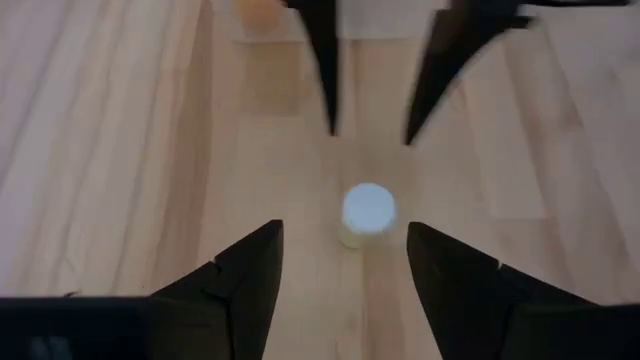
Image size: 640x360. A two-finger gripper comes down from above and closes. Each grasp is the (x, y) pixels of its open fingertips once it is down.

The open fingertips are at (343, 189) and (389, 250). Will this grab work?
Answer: Yes

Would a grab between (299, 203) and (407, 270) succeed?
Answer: Yes

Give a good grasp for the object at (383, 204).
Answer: [[324, 201], [396, 244]]

